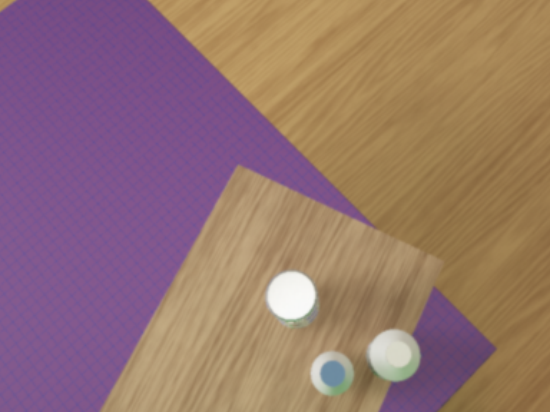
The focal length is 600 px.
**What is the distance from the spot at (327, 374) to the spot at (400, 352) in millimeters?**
93 mm

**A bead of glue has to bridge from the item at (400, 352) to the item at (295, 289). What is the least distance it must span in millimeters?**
85 mm

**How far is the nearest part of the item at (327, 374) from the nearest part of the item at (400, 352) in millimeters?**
25 mm

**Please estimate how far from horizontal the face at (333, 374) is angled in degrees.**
0 deg

